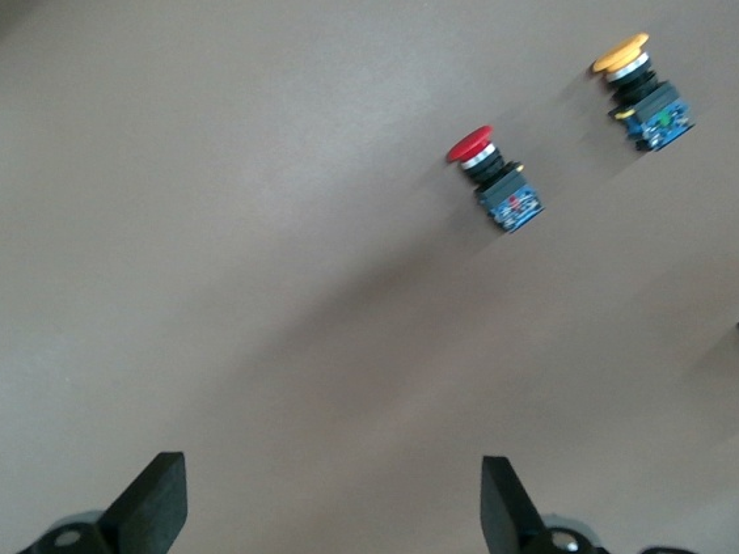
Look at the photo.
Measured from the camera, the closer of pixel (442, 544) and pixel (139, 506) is pixel (139, 506).
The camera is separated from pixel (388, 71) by 39 cm.
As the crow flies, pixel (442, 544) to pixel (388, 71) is 43 cm.
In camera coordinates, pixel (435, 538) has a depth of 48 cm.
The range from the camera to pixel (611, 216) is 42 cm.
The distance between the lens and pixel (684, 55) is 39 cm.
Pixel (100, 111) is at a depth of 40 cm.
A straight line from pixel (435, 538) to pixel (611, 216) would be 34 cm long.
